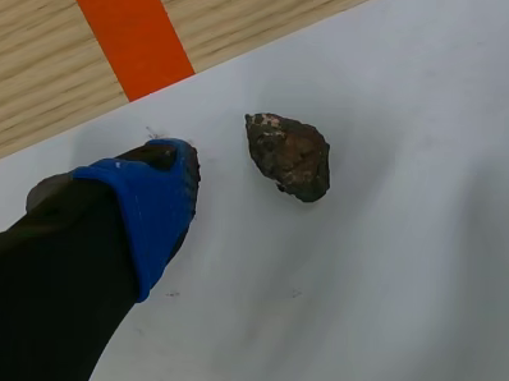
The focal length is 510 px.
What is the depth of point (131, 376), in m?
0.166
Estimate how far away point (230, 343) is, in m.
0.165
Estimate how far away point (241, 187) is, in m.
0.149
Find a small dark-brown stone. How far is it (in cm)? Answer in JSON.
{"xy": [289, 156], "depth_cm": 12.5}
